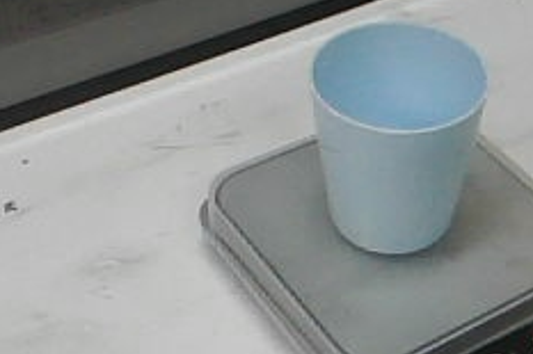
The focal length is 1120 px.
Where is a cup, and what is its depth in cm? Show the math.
Pixel: (399, 87)
Edge pixels: (399, 23), (399, 252)
Size in the image = 252 − 23 = 229 px
True size ≈ 10.0 cm
Depth = focal length × true size ÷ size in the image = 1120 × 10.0 ÷ 229 = 48.9 cm
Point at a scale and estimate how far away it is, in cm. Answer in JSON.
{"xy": [483, 339], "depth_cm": 49.0}
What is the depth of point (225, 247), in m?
0.53
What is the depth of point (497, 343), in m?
0.49
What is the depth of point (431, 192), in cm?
47.2
